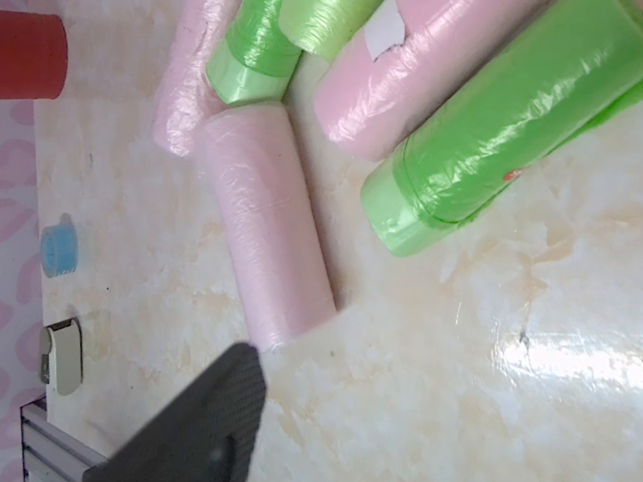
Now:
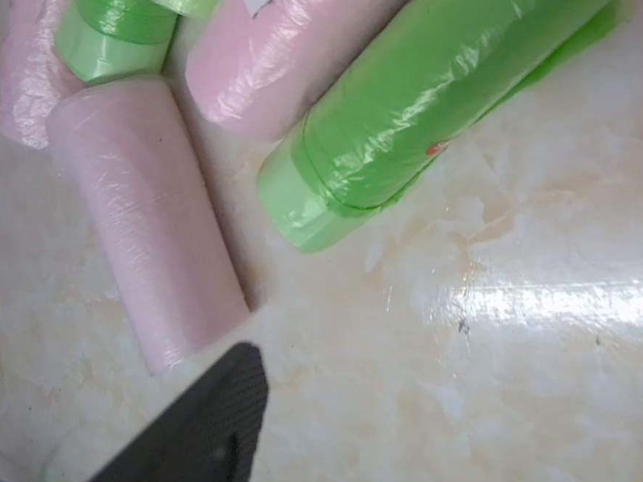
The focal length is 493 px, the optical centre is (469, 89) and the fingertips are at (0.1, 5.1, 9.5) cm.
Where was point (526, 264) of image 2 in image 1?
[582, 284]
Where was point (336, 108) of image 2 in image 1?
[433, 136]
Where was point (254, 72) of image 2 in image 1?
[370, 103]
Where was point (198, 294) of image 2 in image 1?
[298, 289]
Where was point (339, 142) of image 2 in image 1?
[433, 163]
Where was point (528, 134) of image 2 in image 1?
[589, 170]
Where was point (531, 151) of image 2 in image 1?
[591, 184]
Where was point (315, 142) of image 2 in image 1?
[413, 162]
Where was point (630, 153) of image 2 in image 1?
out of view
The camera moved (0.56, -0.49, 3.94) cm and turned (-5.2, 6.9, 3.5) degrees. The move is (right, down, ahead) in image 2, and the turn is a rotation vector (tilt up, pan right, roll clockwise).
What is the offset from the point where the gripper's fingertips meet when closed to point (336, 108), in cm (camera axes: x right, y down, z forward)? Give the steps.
Match in image 1: (433, 136)
Lens distortion: small
Without the rotation = (433, 136) rotated by (5.2, -6.9, -3.5) degrees = (374, 95)
Disparity in x = 374 - 336 = 38 px
Pixels from centre = 374 - 469 = -95 px
Depth = (focal length * move right - pixels from centre * move ahead) / disparity = (493 * 0.56 - (-95) * 3.94) / 38 = (276.08 - (-374.3)) / 38 = 650.38 / 38 = 17.1 cm
Right of the camera = (x - centre x) * depth / focal length = (336 - 469) * 17.1 / 493 = -4.6 cm
Down from the camera = (y - centre y) * depth / focal length = (108 - 89) * 17.1 / 493 = 0.7 cm
Offset = (right, down, depth) - fingertips = (-4.6, 0.7, 17.1) - (0.1, 5.1, 9.5) = (-4.7, -4.4, 7.6) cm
Between the fingers? no
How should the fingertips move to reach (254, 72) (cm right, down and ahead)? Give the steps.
Match in image 1: (370, 103)
Lens distortion: small
Without the rotation = (370, 103) rotated by (5.2, -6.9, -3.5) degrees = (306, 66)
Disparity in x = 306 - 254 = 52 px
Pixels from centre = 306 - 469 = -163 px
Depth = (focal length * move right - pixels from centre * move ahead) / disparity = (493 * 0.56 - (-163) * 3.94) / 52 = (276.08 - (-642.22)) / 52 = 918.3 / 52 = 17.7 cm
Right of the camera = (x - centre x) * depth / focal length = (254 - 469) * 17.7 / 493 = -7.7 cm
Down from the camera = (y - centre y) * depth / focal length = (72 - 89) * 17.7 / 493 = -0.6 cm
Offset = (right, down, depth) - fingertips = (-7.7, -0.6, 17.7) - (0.1, 5.1, 9.5) = (-7.8, -5.7, 8.2) cm
Between the fingers? no
